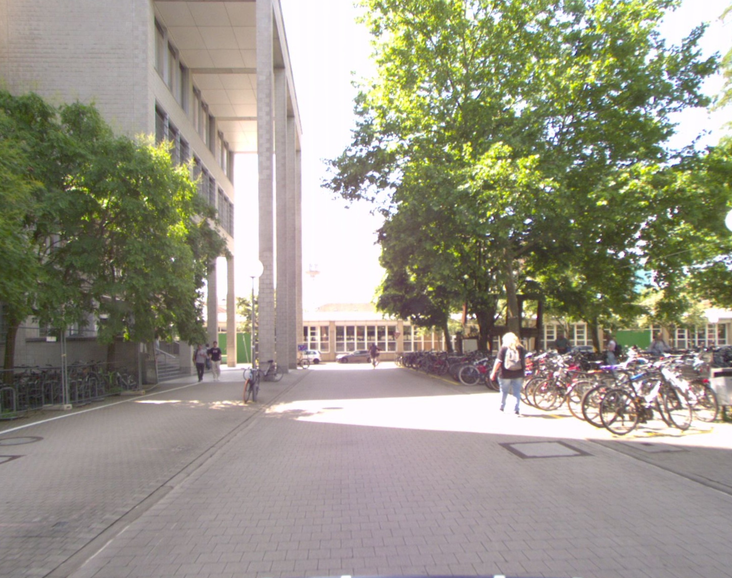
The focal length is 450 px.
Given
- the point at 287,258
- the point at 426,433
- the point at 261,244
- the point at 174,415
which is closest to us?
the point at 426,433

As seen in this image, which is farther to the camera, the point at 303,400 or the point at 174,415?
the point at 303,400

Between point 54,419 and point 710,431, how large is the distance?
1292 cm

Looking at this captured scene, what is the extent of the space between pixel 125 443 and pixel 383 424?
4793mm

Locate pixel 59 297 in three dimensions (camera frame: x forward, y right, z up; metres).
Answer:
(10.40, -7.22, -0.22)

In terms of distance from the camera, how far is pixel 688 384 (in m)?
7.99

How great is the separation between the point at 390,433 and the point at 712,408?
17.6 feet

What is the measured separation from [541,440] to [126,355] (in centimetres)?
1797

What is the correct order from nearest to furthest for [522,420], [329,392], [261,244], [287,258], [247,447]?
[247,447] < [522,420] < [329,392] < [261,244] < [287,258]

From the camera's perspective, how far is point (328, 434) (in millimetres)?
8290

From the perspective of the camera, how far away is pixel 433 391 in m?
14.3

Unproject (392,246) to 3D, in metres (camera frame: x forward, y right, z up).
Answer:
(17.31, 0.92, 1.51)

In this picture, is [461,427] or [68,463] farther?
[461,427]

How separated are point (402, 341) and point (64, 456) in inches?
1806

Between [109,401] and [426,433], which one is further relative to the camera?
[109,401]

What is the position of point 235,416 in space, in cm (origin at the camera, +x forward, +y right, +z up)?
(1035, -314, -303)

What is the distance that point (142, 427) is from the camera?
8.80 metres

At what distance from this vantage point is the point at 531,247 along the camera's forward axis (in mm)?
22579

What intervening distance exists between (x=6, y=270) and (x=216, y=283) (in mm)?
22662

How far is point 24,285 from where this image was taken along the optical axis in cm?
828

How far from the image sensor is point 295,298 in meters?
30.9

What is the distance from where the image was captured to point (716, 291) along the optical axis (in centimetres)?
3699

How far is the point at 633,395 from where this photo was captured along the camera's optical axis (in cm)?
851
